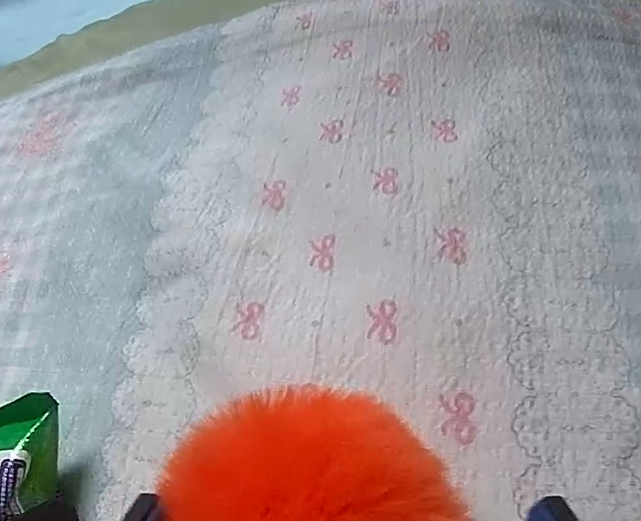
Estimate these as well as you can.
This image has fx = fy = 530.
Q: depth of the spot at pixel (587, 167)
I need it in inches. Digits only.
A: 7.3
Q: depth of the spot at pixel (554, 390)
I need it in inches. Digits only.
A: 5.7
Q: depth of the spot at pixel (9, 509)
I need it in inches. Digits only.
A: 5.6
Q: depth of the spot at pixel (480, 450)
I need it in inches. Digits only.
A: 5.6
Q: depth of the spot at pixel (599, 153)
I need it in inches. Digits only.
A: 7.4
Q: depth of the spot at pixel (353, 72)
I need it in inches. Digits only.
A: 9.8
